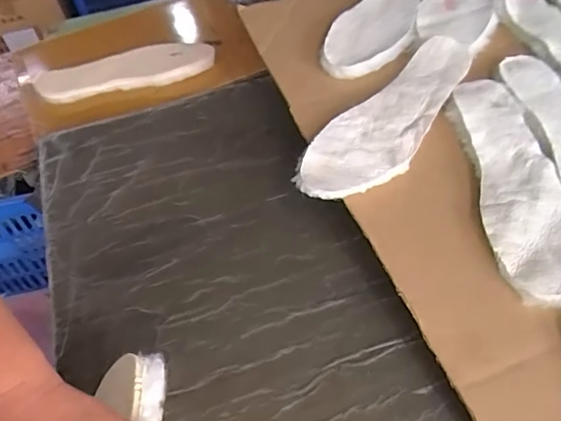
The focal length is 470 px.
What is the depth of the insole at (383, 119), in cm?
53.0
